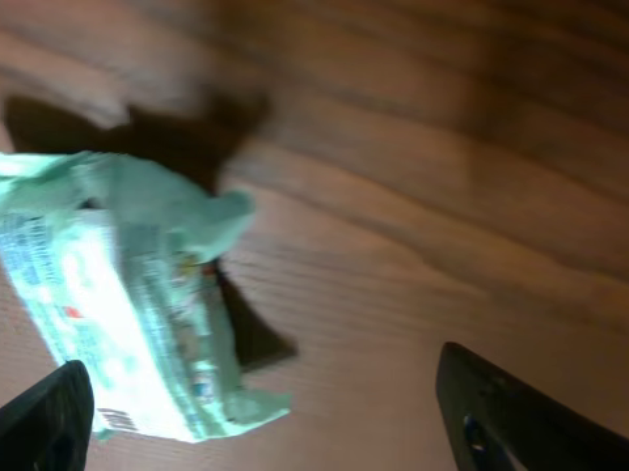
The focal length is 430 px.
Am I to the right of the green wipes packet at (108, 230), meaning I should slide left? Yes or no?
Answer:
Yes
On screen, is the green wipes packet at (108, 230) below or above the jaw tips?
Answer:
Above
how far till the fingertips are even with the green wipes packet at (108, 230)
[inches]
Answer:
0.9 inches
